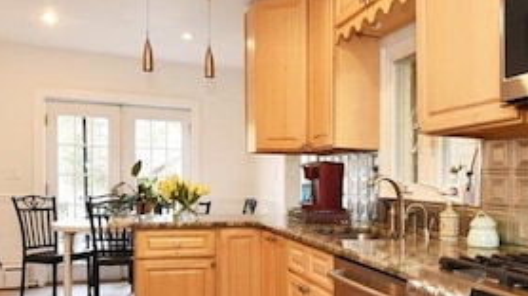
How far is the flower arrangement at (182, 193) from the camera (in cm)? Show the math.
Endpoints: (155, 185), (207, 202)
Actual size ~ 37.9 cm
Size in the image = sqrt((207 - 155)**2 + (202 - 185)**2) = 55 px
Focal length ~ 520 px
Depth = focal length * actual size / size in the image = 520 * 37.9 / 55 = 358.3 cm
